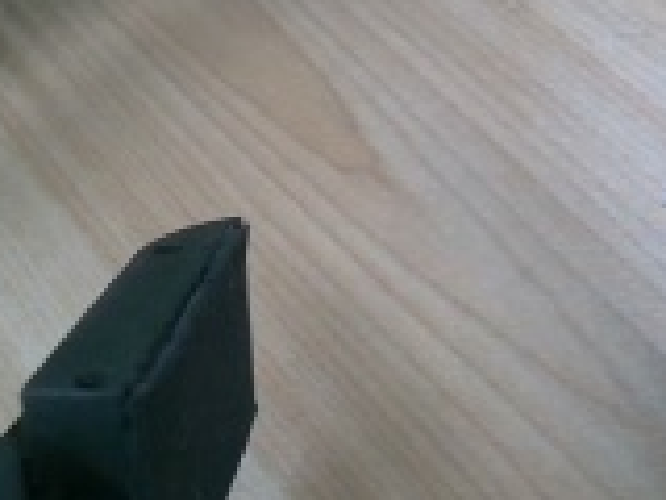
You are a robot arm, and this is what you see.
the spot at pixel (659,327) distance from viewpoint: 116 millimeters
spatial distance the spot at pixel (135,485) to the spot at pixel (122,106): 96 millimeters
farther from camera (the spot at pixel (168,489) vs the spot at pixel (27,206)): The spot at pixel (27,206)
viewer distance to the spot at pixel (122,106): 152 millimeters
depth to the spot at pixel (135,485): 68 millimeters
